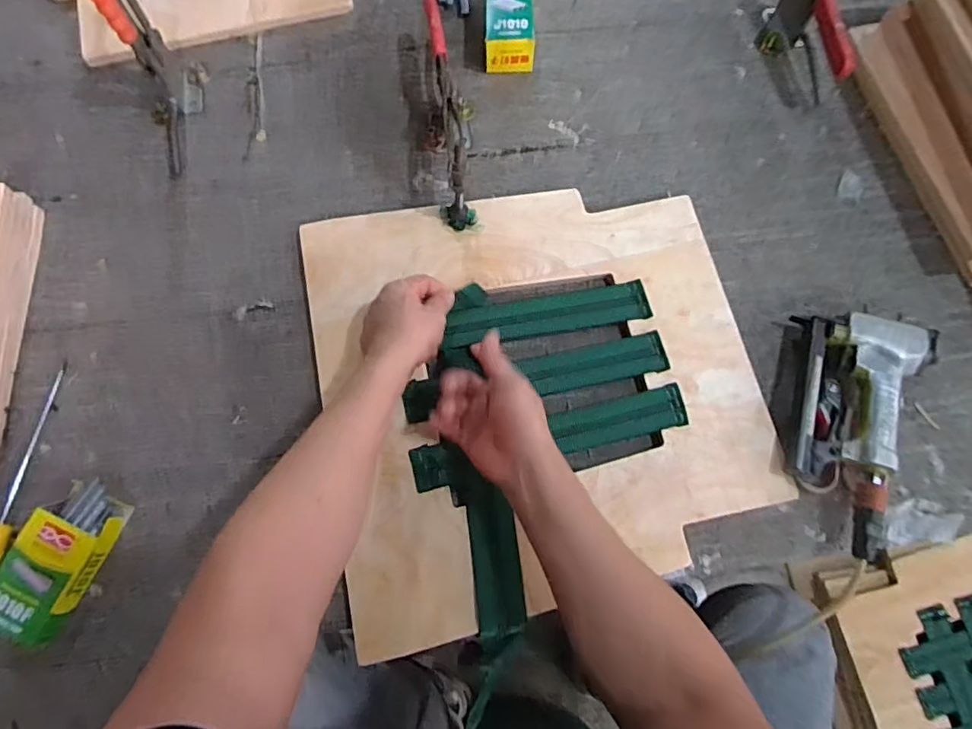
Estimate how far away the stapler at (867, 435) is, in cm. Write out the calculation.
Edge pixels: (916, 324), (854, 556)
Real size ≈ 25.4 cm
Size in pixels = √((916 - 854)² + (556 - 324)²) = 240 px
Focal length ≈ 560 px
Depth = focal length × real size / size in pixels = 560 × 25.4 / 240 = 59.3 cm
